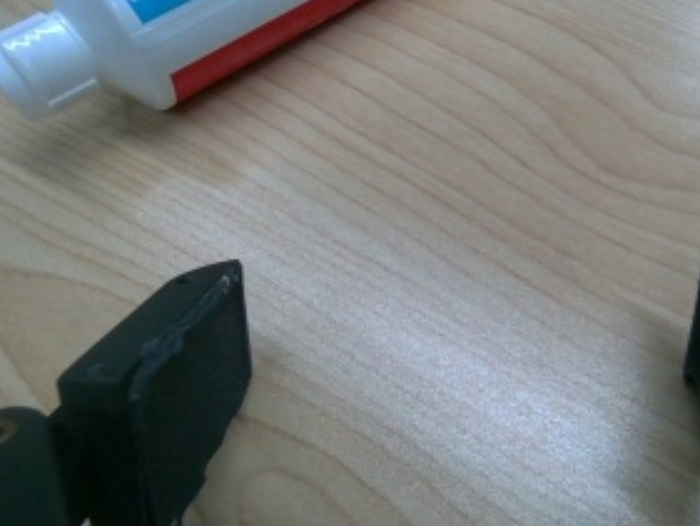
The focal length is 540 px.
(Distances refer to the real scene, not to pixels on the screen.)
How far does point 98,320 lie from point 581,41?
13.5 centimetres

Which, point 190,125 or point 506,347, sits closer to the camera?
point 506,347

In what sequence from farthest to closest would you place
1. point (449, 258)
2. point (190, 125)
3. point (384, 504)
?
1. point (190, 125)
2. point (449, 258)
3. point (384, 504)

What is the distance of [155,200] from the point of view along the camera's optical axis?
5.07 inches

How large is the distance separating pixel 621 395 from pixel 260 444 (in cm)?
6.7

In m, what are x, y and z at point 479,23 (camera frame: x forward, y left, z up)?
(0.145, -0.036, 0.066)

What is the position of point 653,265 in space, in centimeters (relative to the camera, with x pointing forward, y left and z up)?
(10.6, -6.4, -0.1)

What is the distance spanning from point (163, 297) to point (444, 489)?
0.056 metres

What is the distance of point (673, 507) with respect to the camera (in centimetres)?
8.6

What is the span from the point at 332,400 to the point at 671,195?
3.38 inches

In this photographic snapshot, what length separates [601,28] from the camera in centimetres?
13.9

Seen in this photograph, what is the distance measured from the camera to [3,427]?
0.208ft

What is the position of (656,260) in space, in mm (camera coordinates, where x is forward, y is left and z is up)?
(106, -64, 0)

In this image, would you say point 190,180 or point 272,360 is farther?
point 190,180

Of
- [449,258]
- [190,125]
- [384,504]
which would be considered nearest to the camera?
[384,504]

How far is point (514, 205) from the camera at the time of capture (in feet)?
0.383

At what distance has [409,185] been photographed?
12.3 centimetres

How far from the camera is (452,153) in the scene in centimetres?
12.5

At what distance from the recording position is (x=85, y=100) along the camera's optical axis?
14.6 centimetres

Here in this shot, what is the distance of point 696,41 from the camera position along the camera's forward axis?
0.437 ft

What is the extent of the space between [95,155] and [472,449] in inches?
4.30
